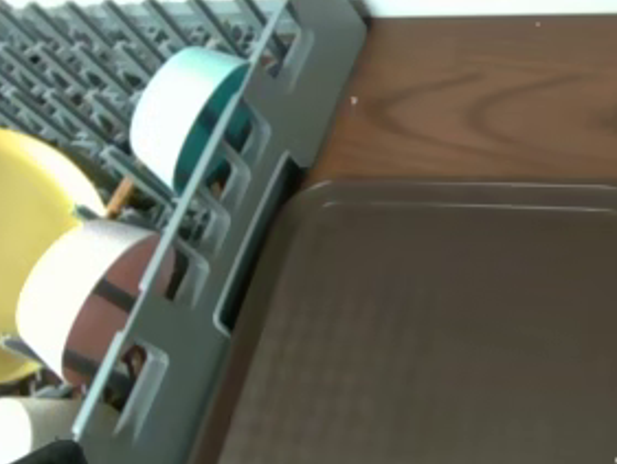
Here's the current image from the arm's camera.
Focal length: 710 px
**Question:** What's the distance to the spot at pixel (86, 286) from the camera position? In millimeters, please. Answer in JSON.
**Answer:** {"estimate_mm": 474}

**Question:** What's the range from the camera to the spot at pixel (517, 454)? In millimeters, please. Answer in JSON.
**Answer:** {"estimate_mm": 411}

**Question:** Tell me the distance from the viewpoint to the spot at pixel (128, 390). In millimeters, please. Answer in JSON.
**Answer:** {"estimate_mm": 486}

